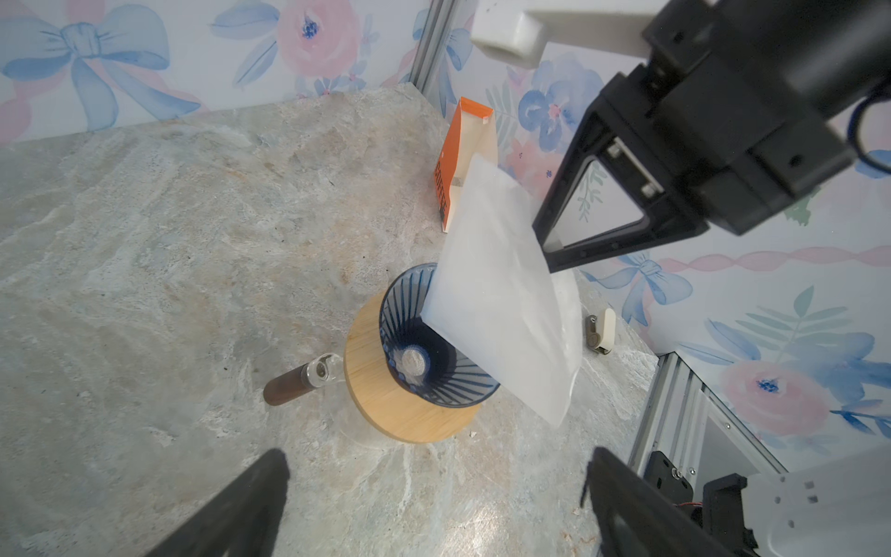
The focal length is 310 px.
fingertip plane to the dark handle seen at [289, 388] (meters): 0.13
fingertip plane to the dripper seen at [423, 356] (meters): 0.16
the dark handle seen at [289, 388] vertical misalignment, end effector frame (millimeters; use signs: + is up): -92
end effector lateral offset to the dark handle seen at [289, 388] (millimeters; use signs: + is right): -117
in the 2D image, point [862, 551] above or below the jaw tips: below
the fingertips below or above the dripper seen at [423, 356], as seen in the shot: below
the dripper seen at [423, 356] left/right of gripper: left
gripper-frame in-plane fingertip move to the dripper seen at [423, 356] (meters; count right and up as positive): -0.01, -0.09
